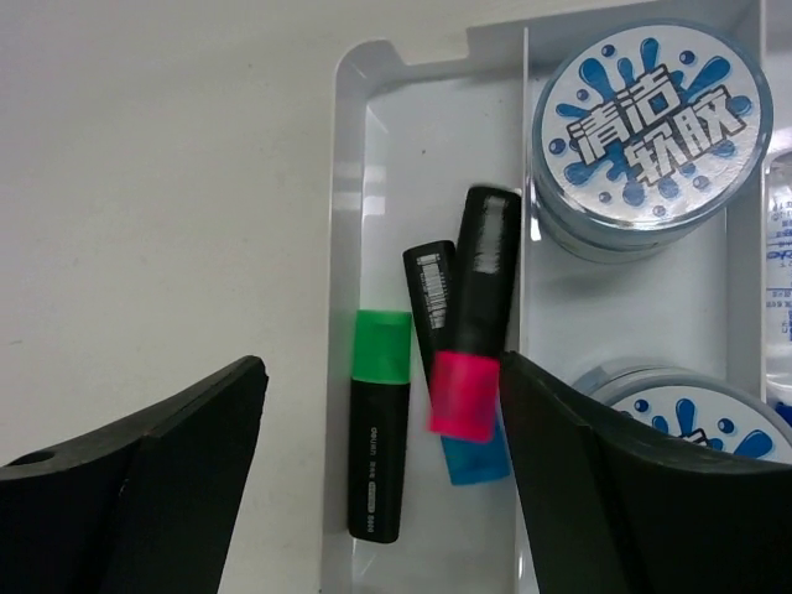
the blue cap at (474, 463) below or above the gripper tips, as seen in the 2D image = below
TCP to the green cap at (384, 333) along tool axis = 4.7 cm
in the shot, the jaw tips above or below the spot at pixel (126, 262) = below
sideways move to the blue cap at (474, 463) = right: 3.8 cm
